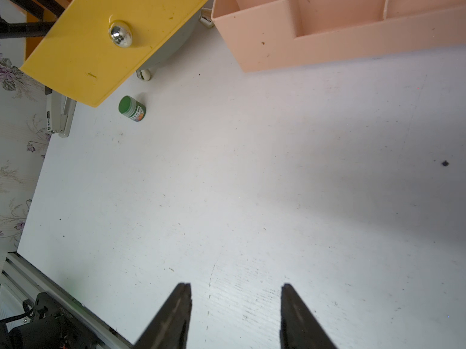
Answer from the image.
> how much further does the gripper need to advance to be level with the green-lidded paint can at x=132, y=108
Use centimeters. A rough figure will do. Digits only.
31
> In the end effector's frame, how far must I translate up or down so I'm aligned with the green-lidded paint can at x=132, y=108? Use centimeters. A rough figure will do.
3 up
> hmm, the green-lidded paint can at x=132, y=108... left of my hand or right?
left
